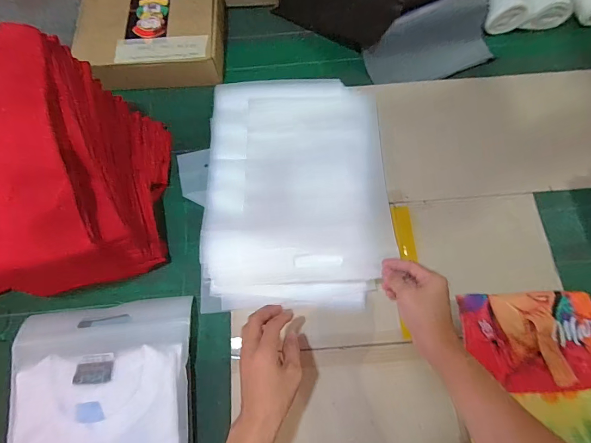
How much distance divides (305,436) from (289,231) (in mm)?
306

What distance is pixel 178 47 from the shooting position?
60.5 cm

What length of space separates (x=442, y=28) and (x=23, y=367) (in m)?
0.933

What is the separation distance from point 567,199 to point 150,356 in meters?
0.722

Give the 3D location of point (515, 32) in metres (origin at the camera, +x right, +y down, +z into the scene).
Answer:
(0.481, -0.413, 0.709)

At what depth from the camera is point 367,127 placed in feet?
2.008

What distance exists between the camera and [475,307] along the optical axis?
493 mm

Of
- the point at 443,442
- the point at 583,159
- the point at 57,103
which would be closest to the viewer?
the point at 57,103

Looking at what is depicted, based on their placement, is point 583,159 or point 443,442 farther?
point 583,159

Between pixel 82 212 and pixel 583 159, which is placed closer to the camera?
pixel 82 212

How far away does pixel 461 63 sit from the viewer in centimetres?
68.4

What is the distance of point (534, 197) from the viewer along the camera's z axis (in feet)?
1.874

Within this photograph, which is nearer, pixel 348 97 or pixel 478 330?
pixel 478 330

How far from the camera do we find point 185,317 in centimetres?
49.4

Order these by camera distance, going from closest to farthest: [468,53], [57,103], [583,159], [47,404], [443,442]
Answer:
[57,103] < [47,404] < [443,442] < [583,159] < [468,53]

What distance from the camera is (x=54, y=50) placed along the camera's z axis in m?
0.404

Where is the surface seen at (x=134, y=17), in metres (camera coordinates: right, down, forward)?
(-0.317, -0.402, 0.636)

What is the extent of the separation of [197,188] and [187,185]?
0.059 feet

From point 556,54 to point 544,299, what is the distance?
1.842 ft

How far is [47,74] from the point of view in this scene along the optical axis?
1.253 ft

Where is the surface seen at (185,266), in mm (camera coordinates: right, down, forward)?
(-188, 77, 553)

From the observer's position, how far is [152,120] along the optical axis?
606 millimetres

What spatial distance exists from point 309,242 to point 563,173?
0.489 m
